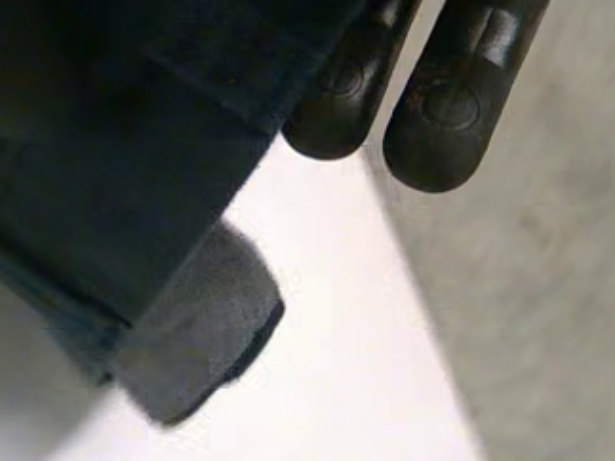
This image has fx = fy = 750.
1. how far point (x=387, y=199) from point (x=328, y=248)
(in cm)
They're about 12.6 cm apart.
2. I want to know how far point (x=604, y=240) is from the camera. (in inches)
23.8 in, roughly.
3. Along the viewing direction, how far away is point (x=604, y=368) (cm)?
Maybe 62.1 cm.
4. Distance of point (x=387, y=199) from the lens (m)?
0.659 m, roughly.
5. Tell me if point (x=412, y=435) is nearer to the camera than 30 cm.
No
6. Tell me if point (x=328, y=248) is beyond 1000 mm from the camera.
No
